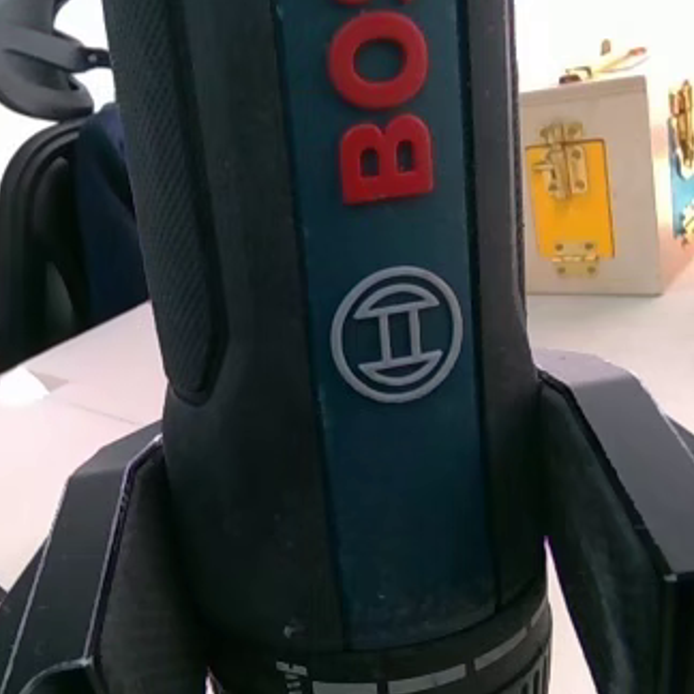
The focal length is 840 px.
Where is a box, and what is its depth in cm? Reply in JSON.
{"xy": [620, 185], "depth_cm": 49.6}
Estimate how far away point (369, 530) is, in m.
0.075
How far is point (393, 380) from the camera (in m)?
0.071
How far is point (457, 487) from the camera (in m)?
0.076
